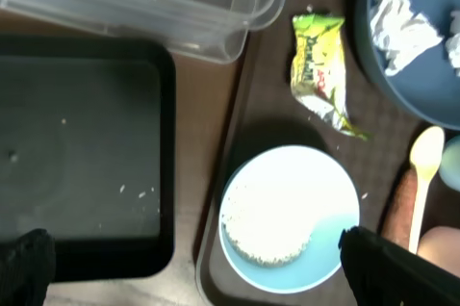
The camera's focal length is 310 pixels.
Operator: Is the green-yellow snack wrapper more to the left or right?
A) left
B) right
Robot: B) right
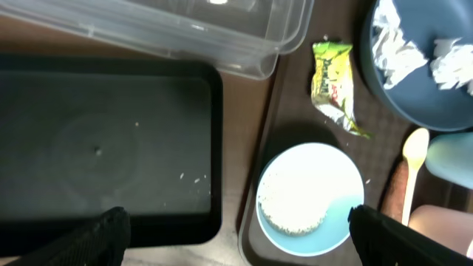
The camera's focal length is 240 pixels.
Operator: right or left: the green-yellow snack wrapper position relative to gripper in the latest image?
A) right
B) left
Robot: A) right
